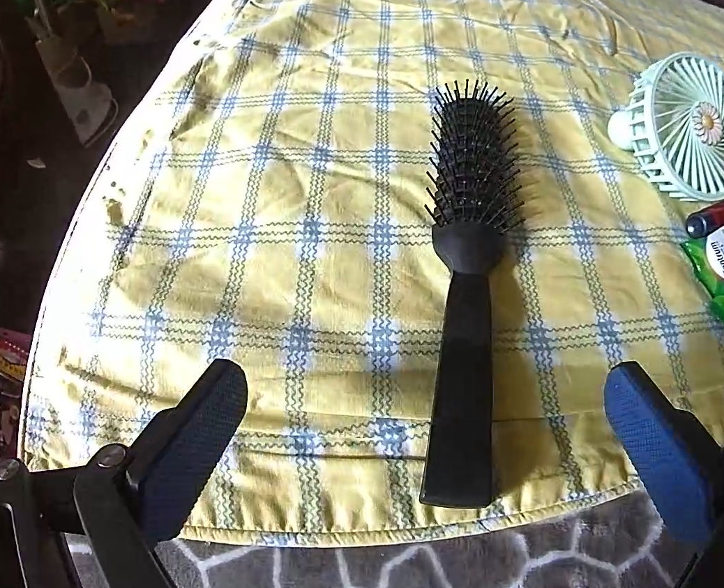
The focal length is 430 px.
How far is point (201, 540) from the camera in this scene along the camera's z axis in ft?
0.39

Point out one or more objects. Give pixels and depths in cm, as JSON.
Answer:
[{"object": "hairbrush", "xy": [468, 282], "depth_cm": 15.5}, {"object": "yellow checked cloth", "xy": [323, 128], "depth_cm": 20.6}]

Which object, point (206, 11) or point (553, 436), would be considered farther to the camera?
point (206, 11)

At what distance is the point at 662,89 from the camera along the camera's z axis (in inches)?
6.05

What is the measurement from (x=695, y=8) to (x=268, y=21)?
0.53m

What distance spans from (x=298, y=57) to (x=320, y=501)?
238mm

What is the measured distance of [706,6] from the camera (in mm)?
348

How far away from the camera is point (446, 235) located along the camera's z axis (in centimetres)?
16.4

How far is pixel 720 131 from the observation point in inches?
6.03

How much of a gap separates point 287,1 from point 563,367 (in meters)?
0.32

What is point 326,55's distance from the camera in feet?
0.78

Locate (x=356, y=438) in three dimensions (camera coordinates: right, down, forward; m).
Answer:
(-0.003, 0.048, 0.137)

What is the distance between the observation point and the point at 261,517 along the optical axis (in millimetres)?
124

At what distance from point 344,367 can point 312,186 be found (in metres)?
0.08

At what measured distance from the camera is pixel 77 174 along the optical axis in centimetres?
73.8

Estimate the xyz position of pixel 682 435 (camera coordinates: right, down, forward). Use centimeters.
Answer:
(6.3, 3.1, 6.6)

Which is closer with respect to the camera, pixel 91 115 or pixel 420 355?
pixel 420 355

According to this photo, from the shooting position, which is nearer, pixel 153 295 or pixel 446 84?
pixel 153 295
